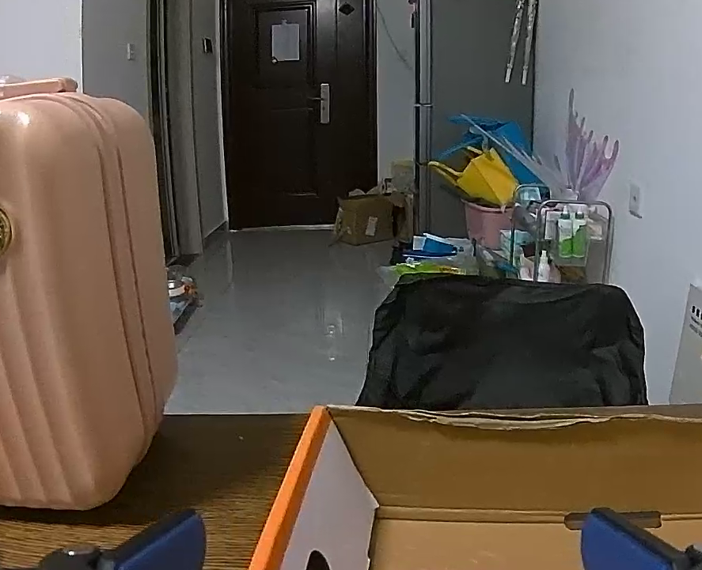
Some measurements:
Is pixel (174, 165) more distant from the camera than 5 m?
No

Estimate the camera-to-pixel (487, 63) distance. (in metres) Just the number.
2.65

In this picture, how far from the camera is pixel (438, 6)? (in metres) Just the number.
2.57

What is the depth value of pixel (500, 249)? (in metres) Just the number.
2.37

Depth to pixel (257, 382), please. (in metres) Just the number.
2.22

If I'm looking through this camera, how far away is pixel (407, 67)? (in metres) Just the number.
4.36

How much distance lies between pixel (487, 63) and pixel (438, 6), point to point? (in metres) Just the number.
0.36

